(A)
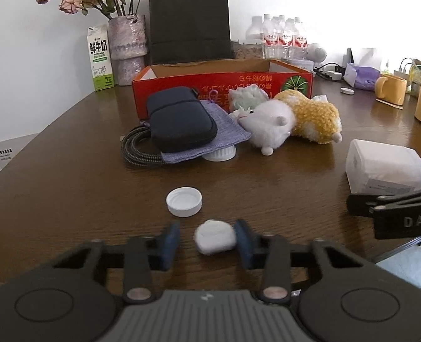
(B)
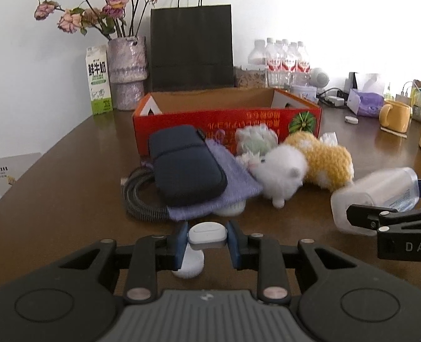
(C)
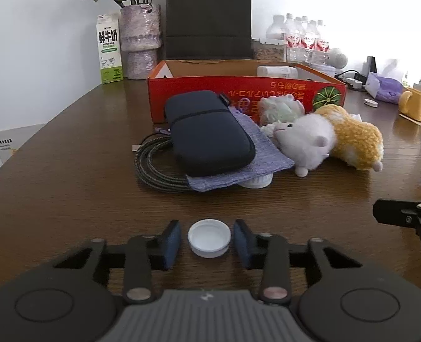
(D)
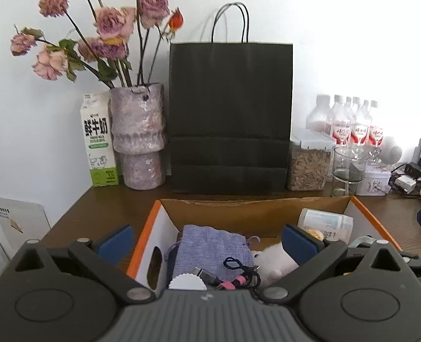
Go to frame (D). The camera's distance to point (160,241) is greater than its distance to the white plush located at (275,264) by 50 millimetres.
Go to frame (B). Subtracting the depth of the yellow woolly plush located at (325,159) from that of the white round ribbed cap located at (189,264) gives -82 millimetres.
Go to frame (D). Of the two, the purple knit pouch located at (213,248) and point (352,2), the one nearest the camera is the purple knit pouch located at (213,248).
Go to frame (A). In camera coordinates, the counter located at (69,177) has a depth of 250 millimetres.
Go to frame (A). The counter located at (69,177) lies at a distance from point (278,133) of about 256 millimetres.
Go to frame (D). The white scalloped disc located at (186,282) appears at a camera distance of 223 millimetres.
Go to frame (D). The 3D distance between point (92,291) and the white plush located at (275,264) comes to 242 millimetres.
